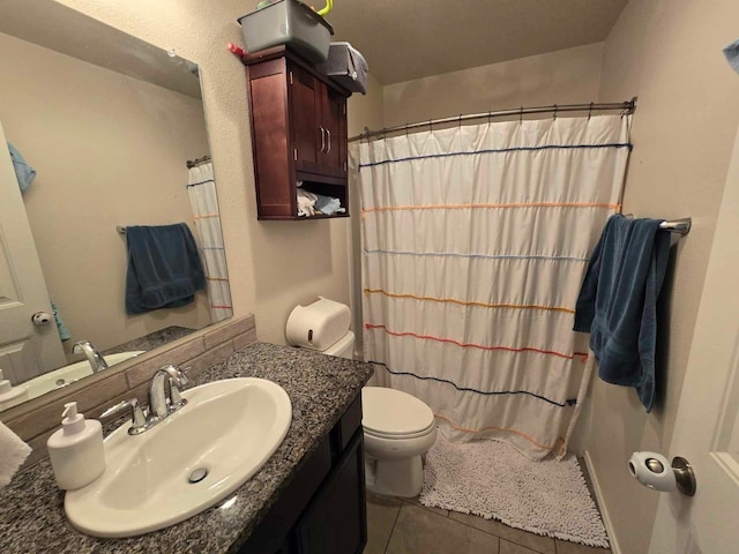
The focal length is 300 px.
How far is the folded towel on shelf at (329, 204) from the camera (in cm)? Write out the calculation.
Opposite edges: (314, 203), (345, 209)
True span ≈ 14.8 cm
Span in pixels = √((345 - 314)² + (209 - 203)²) = 32 px
Depth = focal length × true span / span in pixels = 300 × 14.8 / 32 = 138.8 cm
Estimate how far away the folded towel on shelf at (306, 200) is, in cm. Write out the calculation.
Opposite edges: (306, 191), (306, 216)
True span ≈ 11.2 cm
Span in pixels = 216 - 191 = 25 px
Depth = focal length × true span / span in pixels = 300 × 11.2 / 25 = 134.4 cm
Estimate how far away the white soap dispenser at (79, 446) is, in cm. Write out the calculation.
Opposite edges: (70, 402), (79, 489)
True span ≈ 16.8 cm
Span in pixels = √((79 - 70)² + (489 - 402)²) = 87 px
Depth = focal length × true span / span in pixels = 300 × 16.8 / 87 = 57.9 cm
